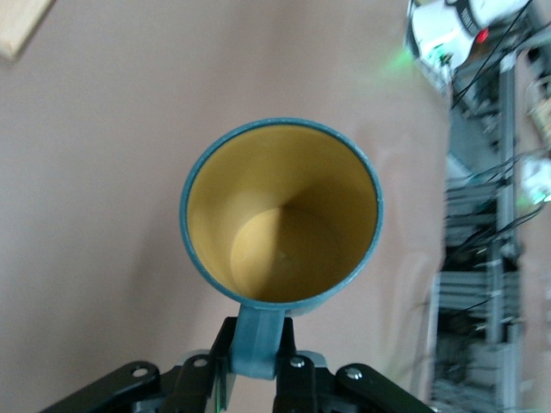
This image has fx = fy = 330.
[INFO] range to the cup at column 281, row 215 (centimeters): 19.0
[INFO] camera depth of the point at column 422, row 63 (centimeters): 92.7
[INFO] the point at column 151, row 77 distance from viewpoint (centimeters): 43.1
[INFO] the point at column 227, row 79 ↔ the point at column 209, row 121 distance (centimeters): 8.1
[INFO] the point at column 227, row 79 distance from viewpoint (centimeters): 50.6
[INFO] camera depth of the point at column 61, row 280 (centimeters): 34.3
